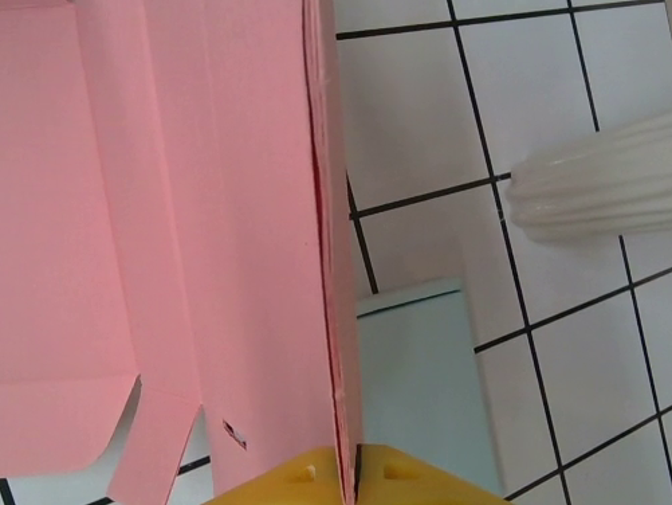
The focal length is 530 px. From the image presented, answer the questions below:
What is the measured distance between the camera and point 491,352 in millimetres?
331

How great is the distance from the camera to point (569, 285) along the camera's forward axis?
1.175 feet

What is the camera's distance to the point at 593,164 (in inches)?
10.91

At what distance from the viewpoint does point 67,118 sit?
0.20 metres

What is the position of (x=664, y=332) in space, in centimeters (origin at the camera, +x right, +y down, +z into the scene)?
(24.7, 6.0, 39.1)

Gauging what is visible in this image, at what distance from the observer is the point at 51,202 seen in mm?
205

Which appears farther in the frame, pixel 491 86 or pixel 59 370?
pixel 491 86

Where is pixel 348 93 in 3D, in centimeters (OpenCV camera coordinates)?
(0.7, -9.0, 30.5)

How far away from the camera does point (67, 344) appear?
0.21 meters

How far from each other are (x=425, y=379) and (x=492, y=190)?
5.46 inches

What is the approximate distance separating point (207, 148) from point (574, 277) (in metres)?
0.30

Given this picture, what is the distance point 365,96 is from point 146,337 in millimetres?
184

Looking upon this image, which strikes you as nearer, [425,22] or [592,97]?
[425,22]

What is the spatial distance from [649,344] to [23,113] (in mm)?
412

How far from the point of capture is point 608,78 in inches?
15.07

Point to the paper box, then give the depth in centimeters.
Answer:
(114, 223), 20.8 centimeters

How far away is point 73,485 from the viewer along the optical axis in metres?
0.24

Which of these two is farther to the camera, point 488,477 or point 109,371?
point 488,477
